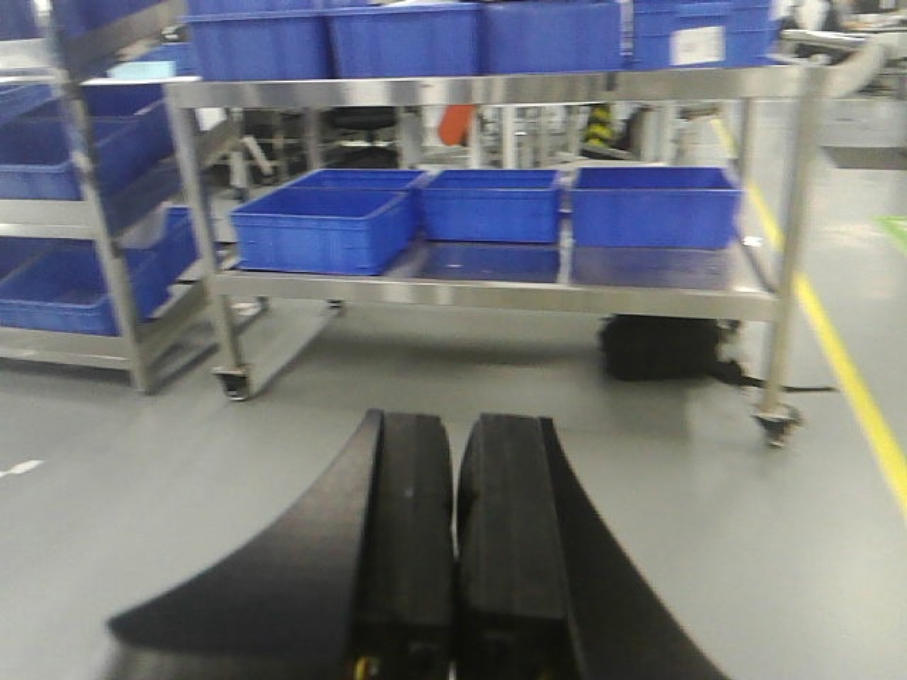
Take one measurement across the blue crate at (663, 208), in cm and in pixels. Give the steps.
Actual size ≈ 42.5 cm
Endpoints: (573, 208), (737, 208)
Apparent size = 737 - 573 = 164 px
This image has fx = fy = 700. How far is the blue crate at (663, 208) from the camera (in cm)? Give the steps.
Distance from the camera = focal length * actual size / apparent size = 700 * 42.5 / 164 = 181.4 cm
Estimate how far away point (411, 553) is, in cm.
8.4
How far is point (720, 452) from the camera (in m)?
1.676
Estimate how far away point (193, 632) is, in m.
0.060
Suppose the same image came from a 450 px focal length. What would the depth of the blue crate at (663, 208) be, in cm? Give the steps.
Distance from the camera = focal length * actual size / apparent size = 450 * 42.5 / 164 = 116.6 cm
